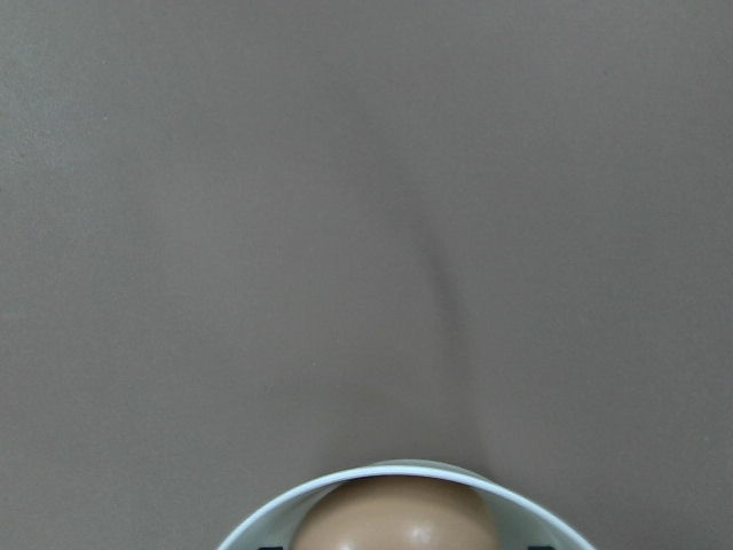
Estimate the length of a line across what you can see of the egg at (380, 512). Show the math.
Actual span ≈ 5.1 cm
Endpoints: (308, 512), (490, 512)
Apparent span = 490 - 308 = 182 px
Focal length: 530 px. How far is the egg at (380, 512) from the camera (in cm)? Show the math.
Distance = focal length * actual span / apparent span = 530 * 5.1 / 182 = 14.9 cm
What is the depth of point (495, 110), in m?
0.170
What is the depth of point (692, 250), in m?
0.162
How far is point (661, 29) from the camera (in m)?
0.164
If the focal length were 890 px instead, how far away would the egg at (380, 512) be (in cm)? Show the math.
Distance = focal length * actual span / apparent span = 890 * 5.1 / 182 = 24.9 cm
